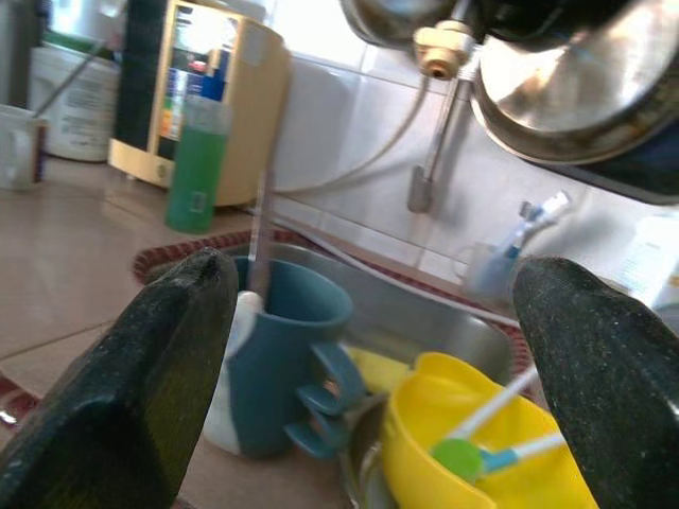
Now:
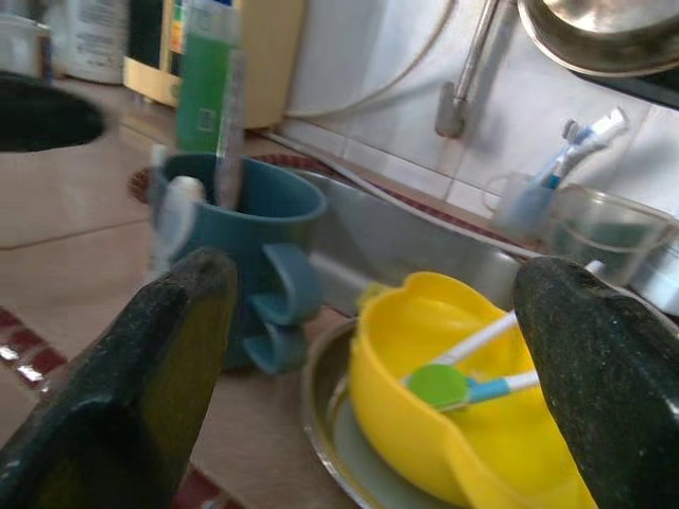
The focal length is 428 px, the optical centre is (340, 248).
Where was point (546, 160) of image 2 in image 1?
[507, 234]
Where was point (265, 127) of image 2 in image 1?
[245, 203]
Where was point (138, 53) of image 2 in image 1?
[125, 136]
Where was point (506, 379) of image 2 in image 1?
[513, 448]
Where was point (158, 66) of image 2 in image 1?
[146, 148]
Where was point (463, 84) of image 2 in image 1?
[428, 167]
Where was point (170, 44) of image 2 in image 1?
[159, 129]
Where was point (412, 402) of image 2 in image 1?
[449, 477]
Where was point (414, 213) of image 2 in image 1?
[391, 283]
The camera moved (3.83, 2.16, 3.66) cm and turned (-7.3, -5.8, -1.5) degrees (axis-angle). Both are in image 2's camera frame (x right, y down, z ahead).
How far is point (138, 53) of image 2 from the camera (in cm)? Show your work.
Match in image 1: (125, 136)
Lens distortion: small
With the camera's turn undone = (125, 136) rotated by (7.3, 5.8, 1.5) degrees = (173, 77)
Parallax in x = 173 - 138 = 35 px
Pixels from centre = 173 - 340 = -167 px
Depth = (focal length * move right - pixels from centre * move ahead) / parallax = (428 * 3.83 - (-167) * 3.66) / 35 = (1639.24 - (-611.22)) / 35 = 2250.46 / 35 = 64.3 cm
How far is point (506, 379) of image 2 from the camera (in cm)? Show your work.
Match in image 1: (513, 448)
Lens distortion: small
With the camera's turn undone = (513, 448) rotated by (7.3, 5.8, 1.5) degrees = (551, 397)
Parallax in x = 551 - 506 = 45 px
Pixels from centre = 551 - 340 = 211 px
Depth = (focal length * move right - pixels from centre * move ahead) / parallax = (428 * 3.83 - 211 * 3.66) / 45 = (1639.24 - 772.26) / 45 = 866.98 / 45 = 19.3 cm
